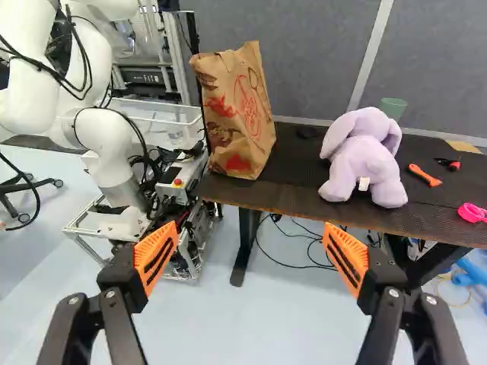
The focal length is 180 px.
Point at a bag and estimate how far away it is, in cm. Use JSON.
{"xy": [237, 110], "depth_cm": 45.0}
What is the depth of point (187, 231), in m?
0.72
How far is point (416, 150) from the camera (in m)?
0.73
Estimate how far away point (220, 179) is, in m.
0.58
